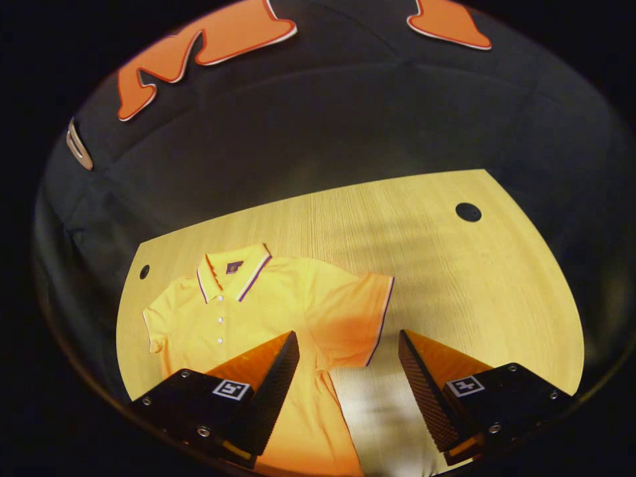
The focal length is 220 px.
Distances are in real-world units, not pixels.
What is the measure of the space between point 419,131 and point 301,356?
46.4 centimetres

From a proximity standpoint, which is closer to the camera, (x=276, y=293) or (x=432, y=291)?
(x=432, y=291)

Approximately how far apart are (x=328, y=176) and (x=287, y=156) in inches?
4.14

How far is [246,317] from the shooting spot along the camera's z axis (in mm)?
308

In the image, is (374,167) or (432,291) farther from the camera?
(374,167)

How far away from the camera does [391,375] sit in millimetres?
207

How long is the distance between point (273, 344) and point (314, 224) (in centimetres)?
30.6

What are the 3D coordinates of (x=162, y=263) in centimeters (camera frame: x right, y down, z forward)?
(-43.0, 7.1, 46.2)

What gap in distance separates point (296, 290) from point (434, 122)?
41.1cm

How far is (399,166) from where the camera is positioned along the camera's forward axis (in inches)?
15.85

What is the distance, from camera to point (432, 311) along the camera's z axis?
0.248 meters

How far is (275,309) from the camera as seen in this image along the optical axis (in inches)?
12.07

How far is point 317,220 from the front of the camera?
0.415 m

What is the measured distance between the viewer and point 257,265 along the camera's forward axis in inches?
14.22

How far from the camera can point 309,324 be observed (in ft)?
0.923

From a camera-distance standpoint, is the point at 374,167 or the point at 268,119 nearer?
the point at 268,119

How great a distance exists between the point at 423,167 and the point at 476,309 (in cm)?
34.7

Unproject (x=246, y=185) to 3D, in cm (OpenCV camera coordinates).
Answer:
(-15.6, -12.8, 42.3)

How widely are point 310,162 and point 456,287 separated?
0.357 meters

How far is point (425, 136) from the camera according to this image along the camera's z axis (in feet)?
1.056

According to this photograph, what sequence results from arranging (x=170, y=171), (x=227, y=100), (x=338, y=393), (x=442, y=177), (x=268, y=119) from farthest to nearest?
(x=442, y=177)
(x=170, y=171)
(x=268, y=119)
(x=227, y=100)
(x=338, y=393)

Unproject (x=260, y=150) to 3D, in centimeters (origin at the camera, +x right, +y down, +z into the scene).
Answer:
(-10.8, -18.0, 34.4)

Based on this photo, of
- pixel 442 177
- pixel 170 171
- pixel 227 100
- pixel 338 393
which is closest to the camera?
pixel 338 393
